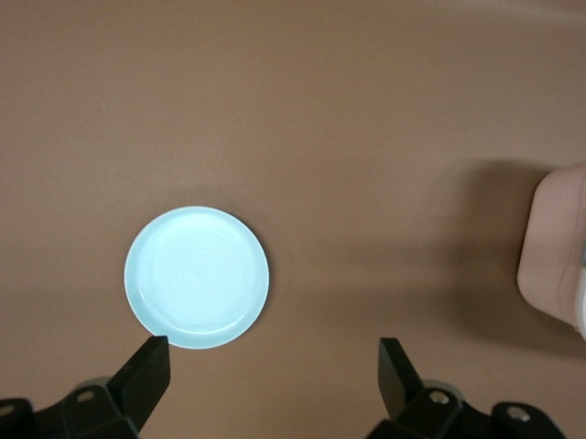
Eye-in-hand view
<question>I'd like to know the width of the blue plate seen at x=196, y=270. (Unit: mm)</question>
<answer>186 mm or so.</answer>
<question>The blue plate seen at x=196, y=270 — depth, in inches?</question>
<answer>Close to 18.6 in.</answer>
